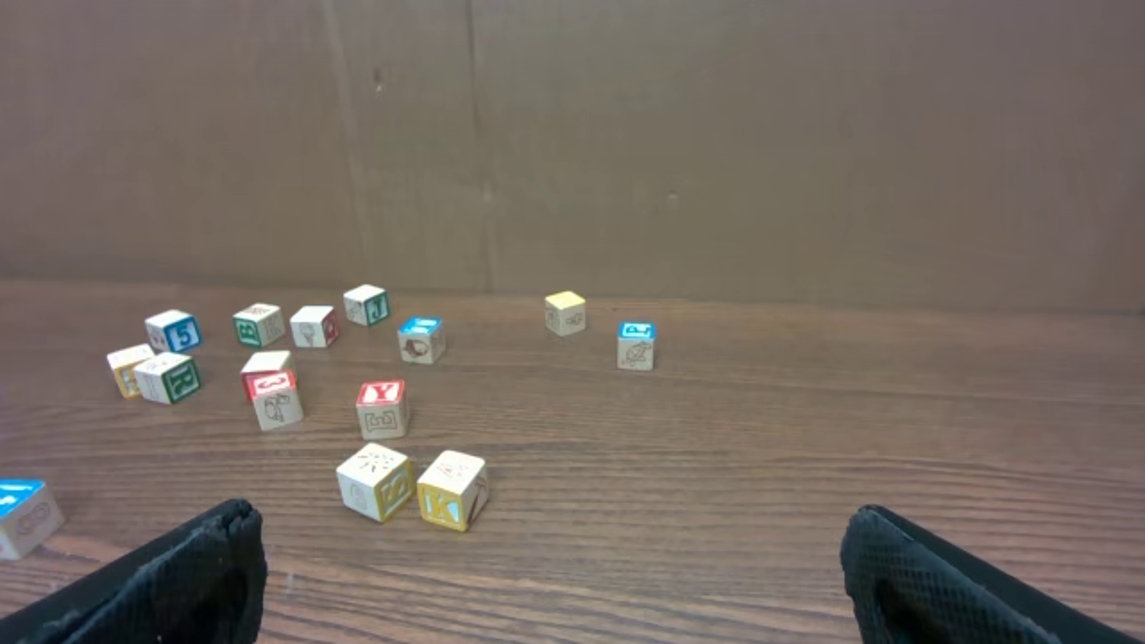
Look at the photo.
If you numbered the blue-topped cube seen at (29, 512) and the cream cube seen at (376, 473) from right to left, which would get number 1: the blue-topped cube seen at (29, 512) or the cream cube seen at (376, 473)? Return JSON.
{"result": "the cream cube"}
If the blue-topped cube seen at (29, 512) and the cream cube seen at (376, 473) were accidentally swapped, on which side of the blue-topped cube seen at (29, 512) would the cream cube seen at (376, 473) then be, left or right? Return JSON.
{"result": "left"}
